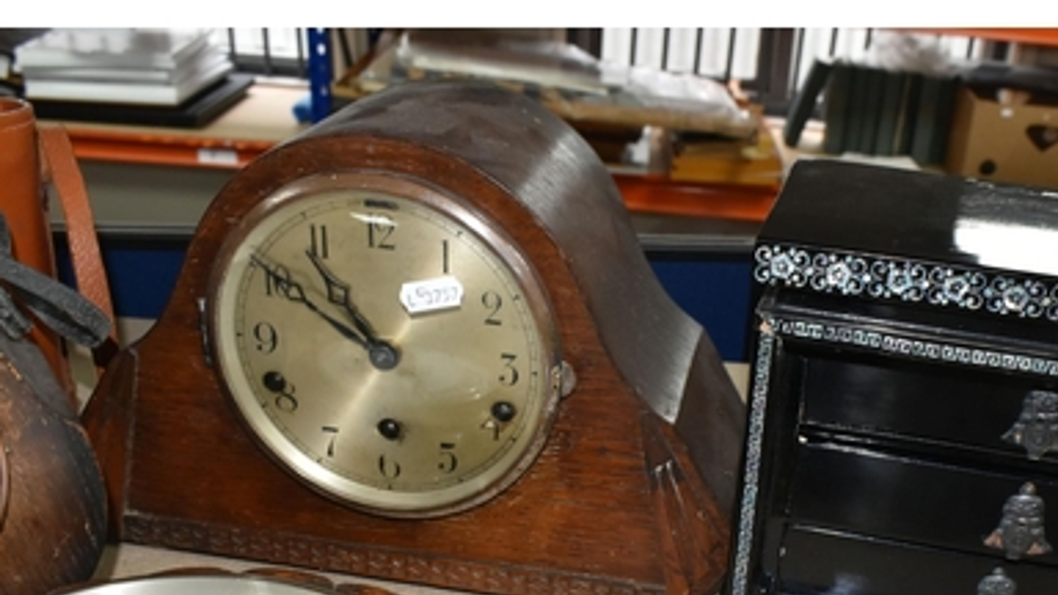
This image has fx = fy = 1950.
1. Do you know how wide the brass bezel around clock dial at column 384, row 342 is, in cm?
roughly 20.2cm
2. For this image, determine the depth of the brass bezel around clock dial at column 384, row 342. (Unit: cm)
roughly 104.0cm
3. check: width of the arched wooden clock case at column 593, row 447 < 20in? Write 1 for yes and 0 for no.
1
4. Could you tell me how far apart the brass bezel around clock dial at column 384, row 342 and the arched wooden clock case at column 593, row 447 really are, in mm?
roughly 125mm
